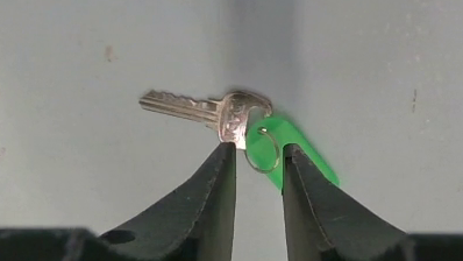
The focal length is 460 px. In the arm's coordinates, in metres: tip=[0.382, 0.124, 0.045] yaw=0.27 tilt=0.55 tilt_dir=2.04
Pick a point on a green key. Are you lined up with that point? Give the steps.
Green key: pixel (271, 133)
Spot straight below the gripper: (270, 114)
Gap right in the image ≈ 0.001 m
Gap up in the image ≈ -0.008 m
Image right, in the arm's axes = (cos(yaw), sin(yaw)) = (cos(0.27), sin(0.27)) = (0.964, 0.267)
Image up, in the arm's axes = (-sin(yaw), cos(yaw)) = (-0.267, 0.964)
Move = gap right × image right + gap up × image up = 0.001 × (0.964, 0.267) + (-0.008) × (-0.267, 0.964) = (0.003, -0.007) m
New position = tip + move = (0.382, 0.124) + (0.003, -0.007) = (0.385, 0.117) m
Distance to move = √(0.003² + (-0.007)²) = 0.008 m
Lined up (within 0.02 m)? 0.008 < 0.02, so yes
